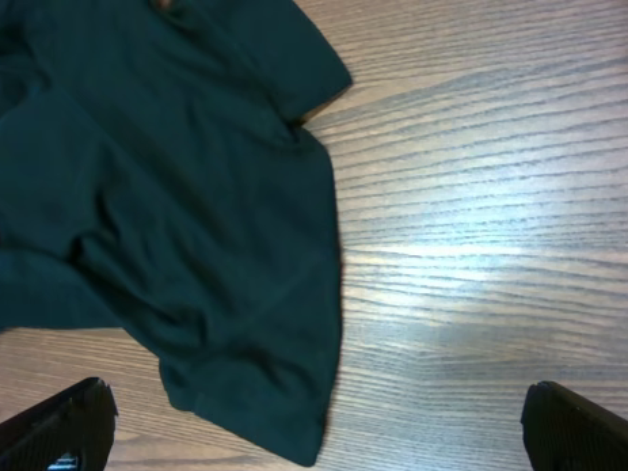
Input: In this picture, the fabric @ (118,204) is left of the gripper or right?
Output: It's left for the fabric @ (118,204).
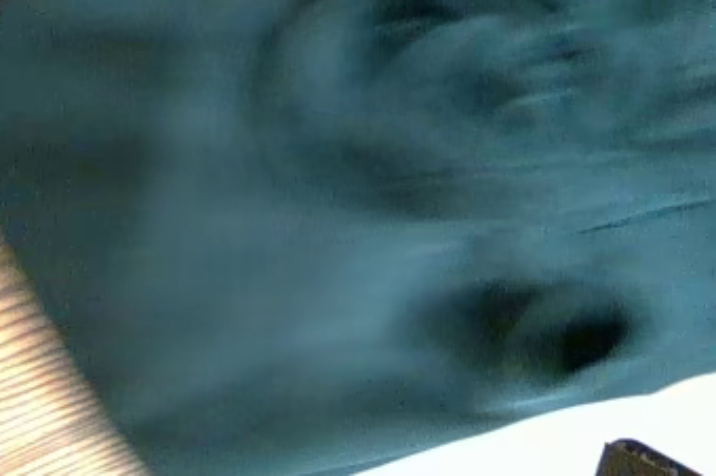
Input: In this picture, the fabric @ (447,142) is left of the gripper or right?
Output: It's right for the fabric @ (447,142).
